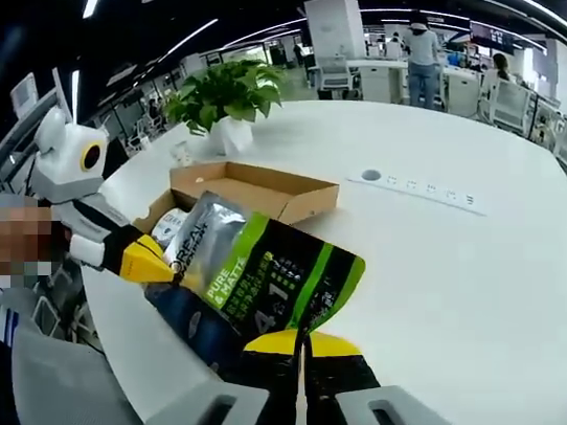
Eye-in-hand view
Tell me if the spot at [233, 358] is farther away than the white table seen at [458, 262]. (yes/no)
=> No.
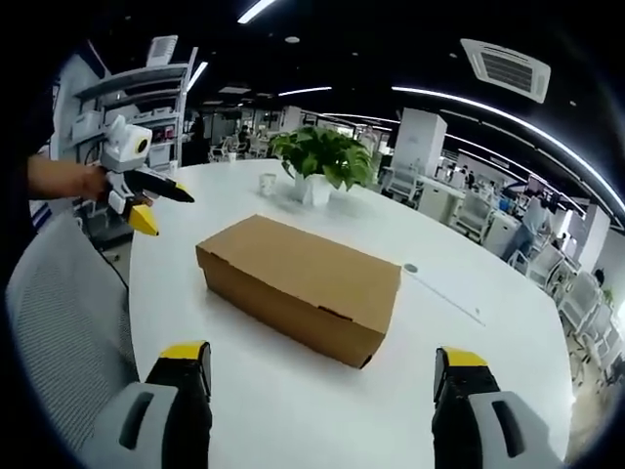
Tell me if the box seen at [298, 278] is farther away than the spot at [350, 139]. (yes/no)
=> No.
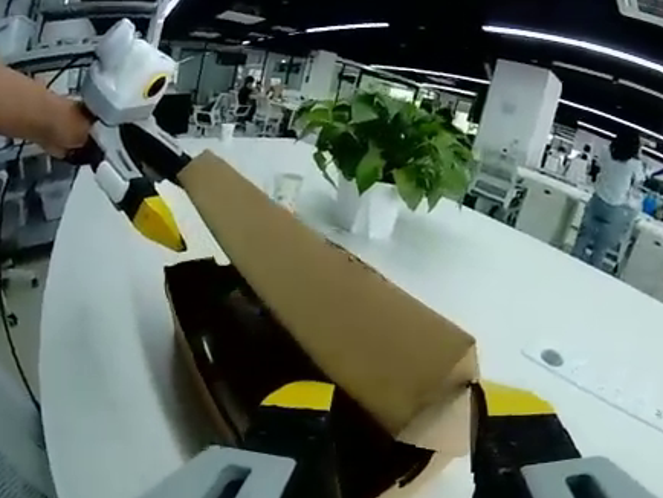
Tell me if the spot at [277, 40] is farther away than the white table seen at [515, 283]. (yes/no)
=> Yes.
